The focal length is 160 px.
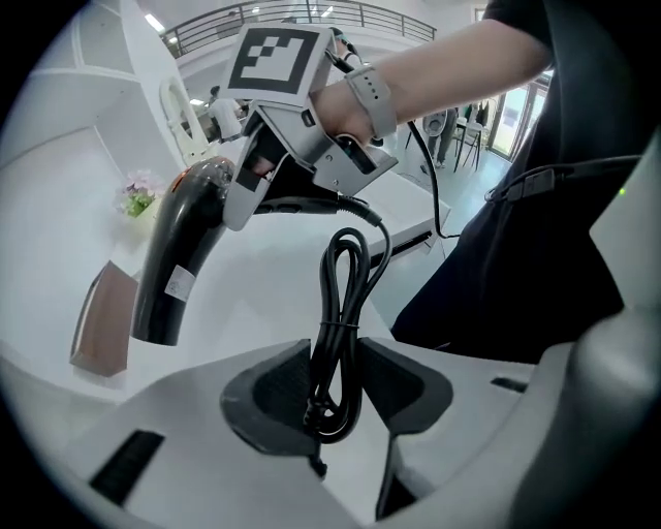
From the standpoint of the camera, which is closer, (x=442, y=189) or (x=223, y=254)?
(x=223, y=254)

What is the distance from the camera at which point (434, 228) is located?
322 millimetres

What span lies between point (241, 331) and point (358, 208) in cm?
19.4

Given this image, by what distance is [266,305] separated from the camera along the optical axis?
0.173 meters

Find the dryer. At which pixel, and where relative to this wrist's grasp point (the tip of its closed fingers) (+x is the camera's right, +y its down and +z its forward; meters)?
[186,258], offset (-0.147, -0.058, 0.008)

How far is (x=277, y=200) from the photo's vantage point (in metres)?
0.156

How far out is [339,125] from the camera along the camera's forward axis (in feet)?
0.334

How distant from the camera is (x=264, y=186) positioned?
0.126m

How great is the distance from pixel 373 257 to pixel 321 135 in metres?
0.240

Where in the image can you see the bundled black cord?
(346, 309)

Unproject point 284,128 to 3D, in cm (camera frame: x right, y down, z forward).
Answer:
(-3.2, -9.3, 8.5)

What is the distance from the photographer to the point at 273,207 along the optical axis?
0.159 meters

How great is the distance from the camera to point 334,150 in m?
0.109

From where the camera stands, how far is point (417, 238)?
1.055 ft

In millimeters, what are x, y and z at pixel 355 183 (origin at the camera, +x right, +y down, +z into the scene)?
(22, -75, 134)

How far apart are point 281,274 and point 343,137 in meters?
0.168

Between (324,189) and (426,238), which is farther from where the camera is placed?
(426,238)

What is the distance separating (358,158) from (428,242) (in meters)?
0.304

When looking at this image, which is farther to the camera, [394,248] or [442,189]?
[442,189]
